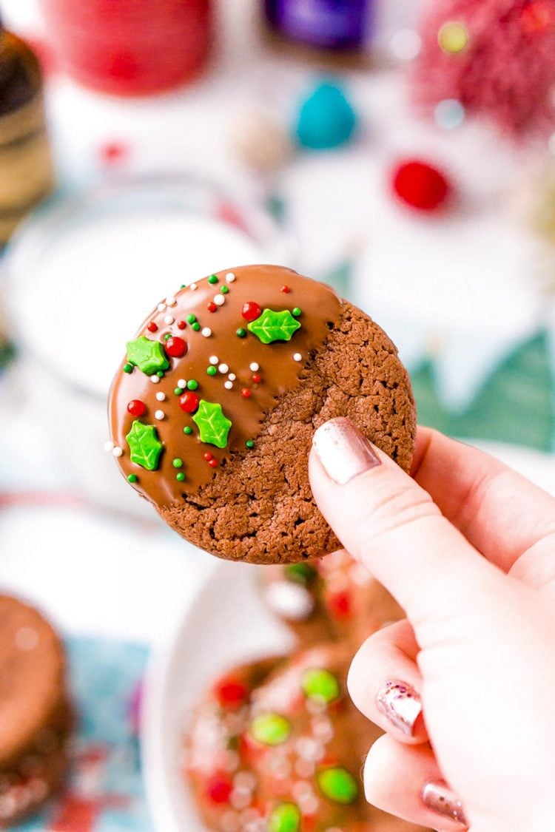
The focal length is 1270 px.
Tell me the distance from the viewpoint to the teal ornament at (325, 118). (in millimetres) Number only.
456
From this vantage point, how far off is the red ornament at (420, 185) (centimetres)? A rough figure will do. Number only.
43
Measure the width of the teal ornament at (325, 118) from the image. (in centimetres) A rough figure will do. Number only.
2
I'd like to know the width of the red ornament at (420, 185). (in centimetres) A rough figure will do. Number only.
2
